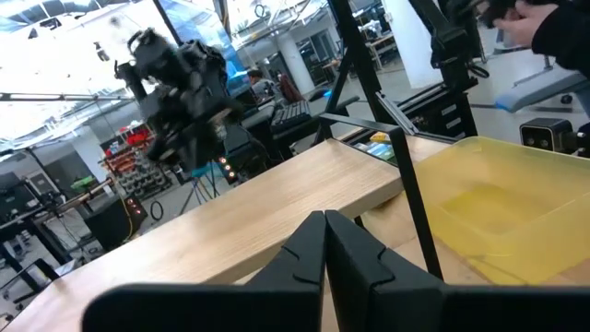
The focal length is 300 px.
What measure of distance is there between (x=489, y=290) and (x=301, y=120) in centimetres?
106.7

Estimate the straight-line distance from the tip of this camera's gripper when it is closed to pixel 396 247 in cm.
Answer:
29.7

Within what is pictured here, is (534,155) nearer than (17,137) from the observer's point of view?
Yes

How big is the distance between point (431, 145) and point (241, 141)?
480mm

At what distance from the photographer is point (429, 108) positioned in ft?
2.546

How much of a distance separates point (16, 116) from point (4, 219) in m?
1.857

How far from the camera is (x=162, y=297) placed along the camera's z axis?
35 mm

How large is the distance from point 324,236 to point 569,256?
0.293 metres

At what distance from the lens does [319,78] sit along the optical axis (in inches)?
165.99

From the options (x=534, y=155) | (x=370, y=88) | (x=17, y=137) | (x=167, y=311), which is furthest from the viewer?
(x=17, y=137)

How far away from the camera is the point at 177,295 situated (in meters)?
0.034

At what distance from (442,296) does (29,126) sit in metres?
4.940

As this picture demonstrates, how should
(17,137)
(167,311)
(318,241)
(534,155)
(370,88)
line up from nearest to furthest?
1. (167,311)
2. (318,241)
3. (534,155)
4. (370,88)
5. (17,137)

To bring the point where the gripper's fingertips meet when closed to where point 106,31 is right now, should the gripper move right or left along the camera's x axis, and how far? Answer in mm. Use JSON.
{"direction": "left", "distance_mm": 2386}

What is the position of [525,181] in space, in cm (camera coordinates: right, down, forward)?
(25.6, 1.4, 33.1)

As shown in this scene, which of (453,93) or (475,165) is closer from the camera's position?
(475,165)

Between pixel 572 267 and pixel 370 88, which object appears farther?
pixel 370 88

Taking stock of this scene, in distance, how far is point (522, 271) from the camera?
26.0 cm

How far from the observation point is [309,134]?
108.1 cm

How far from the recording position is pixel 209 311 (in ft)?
0.115

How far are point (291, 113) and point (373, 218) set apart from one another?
79.1 cm

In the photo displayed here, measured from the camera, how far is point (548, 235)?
0.819ft

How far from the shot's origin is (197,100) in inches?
17.98

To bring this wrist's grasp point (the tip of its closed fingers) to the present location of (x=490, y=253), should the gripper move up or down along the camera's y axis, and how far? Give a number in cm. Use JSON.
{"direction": "down", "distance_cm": 5.7}

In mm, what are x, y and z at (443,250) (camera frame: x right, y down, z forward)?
(166, 92, 336)

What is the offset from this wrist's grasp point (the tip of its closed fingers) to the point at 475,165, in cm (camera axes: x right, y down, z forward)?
(22.8, -2.3, 28.9)

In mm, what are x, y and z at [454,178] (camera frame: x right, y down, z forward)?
(214, 13, 407)
